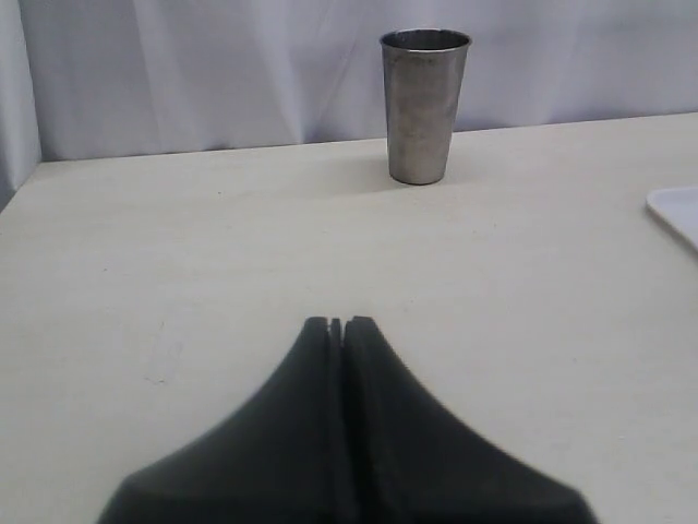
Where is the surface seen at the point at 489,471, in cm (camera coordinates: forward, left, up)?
(6.4, -1.7, -2.8)

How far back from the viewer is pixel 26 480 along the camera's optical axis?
295mm

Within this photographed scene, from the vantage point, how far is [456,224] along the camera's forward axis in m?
0.507

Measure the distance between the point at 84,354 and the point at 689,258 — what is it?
1.567 feet

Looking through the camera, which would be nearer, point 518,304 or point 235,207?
point 518,304

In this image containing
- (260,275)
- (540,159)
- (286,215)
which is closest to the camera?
(260,275)

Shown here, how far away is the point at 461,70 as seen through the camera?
514 mm

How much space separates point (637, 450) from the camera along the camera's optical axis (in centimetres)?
30.2

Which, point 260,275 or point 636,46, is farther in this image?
point 636,46

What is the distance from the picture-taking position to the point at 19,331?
39.8cm

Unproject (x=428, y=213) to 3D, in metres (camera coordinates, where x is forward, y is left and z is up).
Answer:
(0.526, -0.080, 0.024)

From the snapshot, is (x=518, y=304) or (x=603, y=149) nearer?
(x=518, y=304)

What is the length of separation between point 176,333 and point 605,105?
0.619 meters

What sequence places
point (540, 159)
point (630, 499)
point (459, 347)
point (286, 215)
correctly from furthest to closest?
1. point (540, 159)
2. point (286, 215)
3. point (459, 347)
4. point (630, 499)

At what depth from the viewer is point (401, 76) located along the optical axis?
50.6 cm

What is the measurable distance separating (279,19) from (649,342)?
47.6 centimetres

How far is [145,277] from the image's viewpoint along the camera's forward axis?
17.68 inches

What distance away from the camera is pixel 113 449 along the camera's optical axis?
12.26 inches

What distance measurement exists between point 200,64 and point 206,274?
280mm

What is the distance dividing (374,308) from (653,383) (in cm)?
18.8

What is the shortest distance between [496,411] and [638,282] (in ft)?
0.607

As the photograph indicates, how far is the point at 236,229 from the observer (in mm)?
510

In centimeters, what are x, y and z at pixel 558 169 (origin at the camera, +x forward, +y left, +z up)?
(59.9, -23.5, 7.5)
